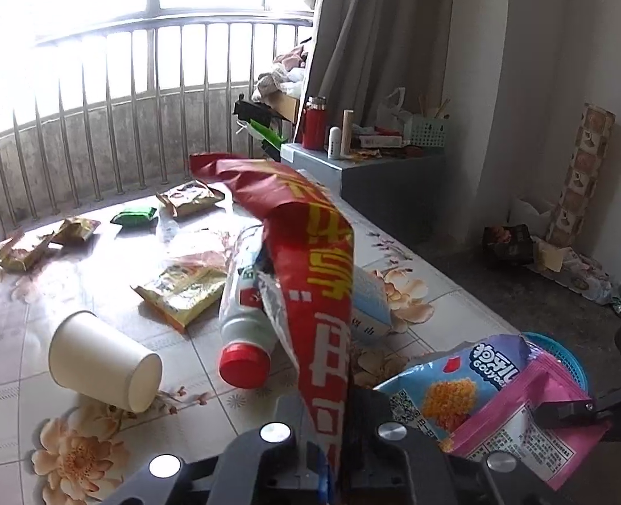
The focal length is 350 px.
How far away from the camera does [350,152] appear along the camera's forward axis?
3.916 ft

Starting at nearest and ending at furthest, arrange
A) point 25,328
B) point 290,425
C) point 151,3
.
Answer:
point 290,425
point 25,328
point 151,3

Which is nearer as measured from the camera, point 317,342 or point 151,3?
point 317,342

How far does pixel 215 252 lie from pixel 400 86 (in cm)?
124.4

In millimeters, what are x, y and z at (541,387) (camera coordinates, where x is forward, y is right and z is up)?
(198, 165, -94)

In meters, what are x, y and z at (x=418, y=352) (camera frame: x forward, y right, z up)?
(0.318, 0.105, -0.096)

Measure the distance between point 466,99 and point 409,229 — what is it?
2.014 feet

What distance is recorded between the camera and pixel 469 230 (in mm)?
1432

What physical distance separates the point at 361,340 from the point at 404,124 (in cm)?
114.7

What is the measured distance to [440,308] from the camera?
37.4 centimetres

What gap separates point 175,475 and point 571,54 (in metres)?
2.041

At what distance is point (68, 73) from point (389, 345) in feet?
7.012

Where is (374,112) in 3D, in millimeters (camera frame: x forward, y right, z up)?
(1393, 266, 600)

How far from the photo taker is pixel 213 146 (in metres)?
2.164

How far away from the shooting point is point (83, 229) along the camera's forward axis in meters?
0.478

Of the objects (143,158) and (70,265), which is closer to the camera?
(70,265)

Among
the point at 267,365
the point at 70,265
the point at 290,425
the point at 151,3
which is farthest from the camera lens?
the point at 151,3

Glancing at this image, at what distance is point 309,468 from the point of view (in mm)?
68

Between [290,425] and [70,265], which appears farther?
[70,265]

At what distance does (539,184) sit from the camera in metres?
1.557

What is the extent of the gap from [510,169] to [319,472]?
1676 mm

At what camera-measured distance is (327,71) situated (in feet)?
3.817

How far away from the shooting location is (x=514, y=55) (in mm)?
1078
